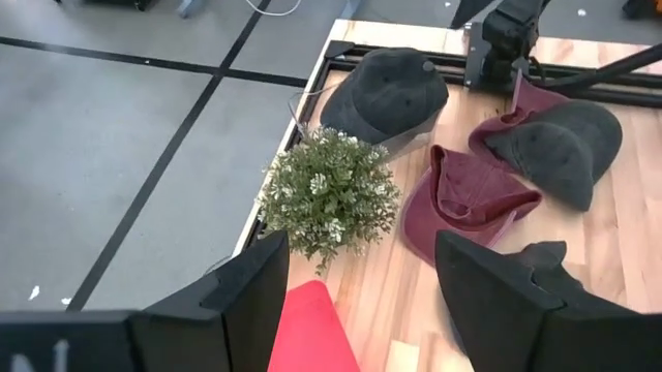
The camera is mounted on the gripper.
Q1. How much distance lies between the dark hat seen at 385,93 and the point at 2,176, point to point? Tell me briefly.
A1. That's roughly 232.2 cm.

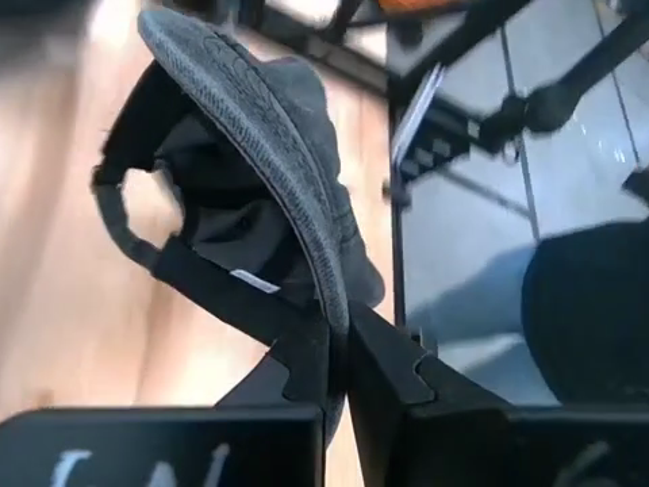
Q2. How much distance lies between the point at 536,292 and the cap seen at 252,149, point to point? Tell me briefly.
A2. That's roughly 89.9 cm.

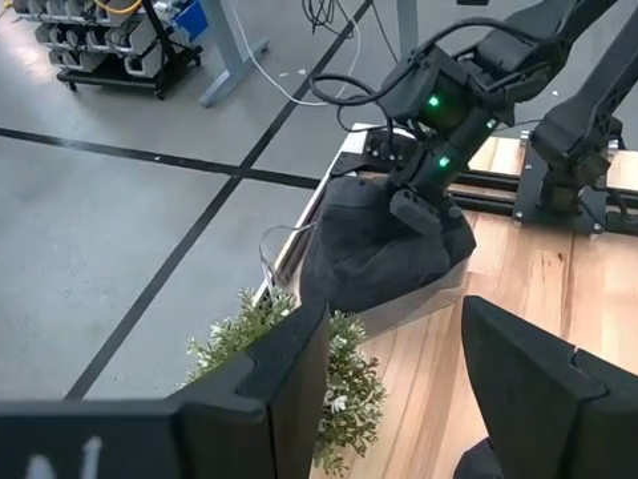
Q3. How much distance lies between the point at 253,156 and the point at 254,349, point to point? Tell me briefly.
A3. That's roughly 231.8 cm.

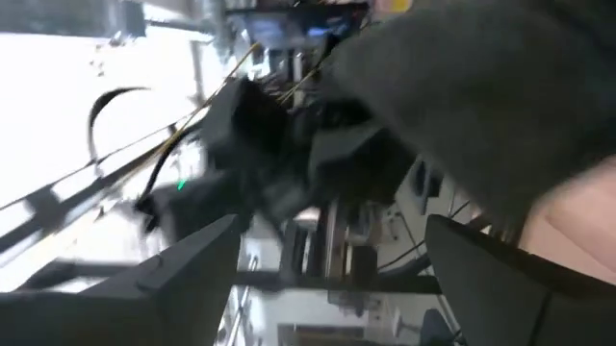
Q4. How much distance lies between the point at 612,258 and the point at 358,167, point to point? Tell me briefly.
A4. That's roughly 49.6 cm.

